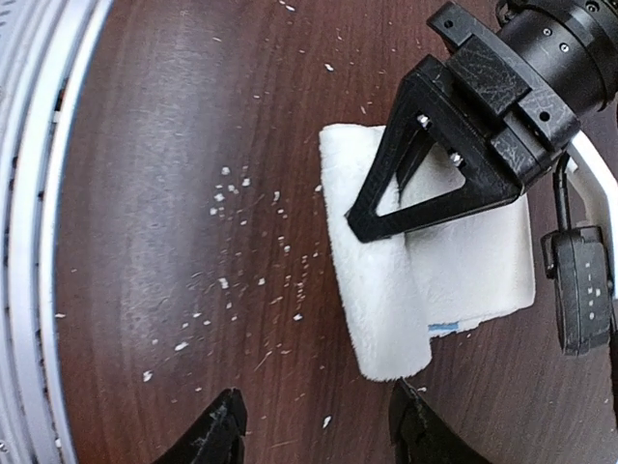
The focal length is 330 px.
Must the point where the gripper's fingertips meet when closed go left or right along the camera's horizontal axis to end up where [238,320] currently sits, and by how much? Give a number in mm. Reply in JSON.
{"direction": "left", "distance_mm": 44}

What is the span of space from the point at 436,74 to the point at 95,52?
0.667ft

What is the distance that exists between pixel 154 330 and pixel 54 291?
7.3cm

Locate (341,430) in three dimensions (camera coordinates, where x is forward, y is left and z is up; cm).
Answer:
(18.9, -1.8, -13.2)

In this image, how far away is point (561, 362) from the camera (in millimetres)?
222

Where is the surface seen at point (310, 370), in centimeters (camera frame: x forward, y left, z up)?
(18.4, 0.2, -8.4)

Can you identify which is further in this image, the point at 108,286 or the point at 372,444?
the point at 372,444

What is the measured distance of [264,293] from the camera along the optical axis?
0.18m

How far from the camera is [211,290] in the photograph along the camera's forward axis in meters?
0.17

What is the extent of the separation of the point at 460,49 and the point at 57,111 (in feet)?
0.73

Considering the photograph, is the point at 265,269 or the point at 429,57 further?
the point at 265,269

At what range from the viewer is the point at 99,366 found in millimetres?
163

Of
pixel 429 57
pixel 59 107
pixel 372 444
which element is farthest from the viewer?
pixel 372 444

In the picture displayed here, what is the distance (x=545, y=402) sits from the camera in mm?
220

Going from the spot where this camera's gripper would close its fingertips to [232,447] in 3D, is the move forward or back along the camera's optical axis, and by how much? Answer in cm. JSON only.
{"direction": "back", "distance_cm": 1.7}

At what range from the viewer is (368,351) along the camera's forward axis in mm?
149

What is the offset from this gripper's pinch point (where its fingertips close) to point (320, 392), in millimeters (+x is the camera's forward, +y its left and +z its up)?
(94, -2, -46)

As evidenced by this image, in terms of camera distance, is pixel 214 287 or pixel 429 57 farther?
pixel 214 287

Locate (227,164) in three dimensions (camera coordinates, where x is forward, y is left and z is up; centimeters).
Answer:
(17.5, 4.8, 3.6)

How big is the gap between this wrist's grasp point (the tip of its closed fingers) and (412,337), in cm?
7.3

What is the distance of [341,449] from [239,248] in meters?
0.15

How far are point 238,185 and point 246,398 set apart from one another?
12.7 cm

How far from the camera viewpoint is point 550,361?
0.22 m

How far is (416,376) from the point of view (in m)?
0.20

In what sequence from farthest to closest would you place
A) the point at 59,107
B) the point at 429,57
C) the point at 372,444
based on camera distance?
the point at 372,444 → the point at 59,107 → the point at 429,57

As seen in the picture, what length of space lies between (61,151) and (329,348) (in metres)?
0.21

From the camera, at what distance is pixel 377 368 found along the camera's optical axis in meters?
0.15
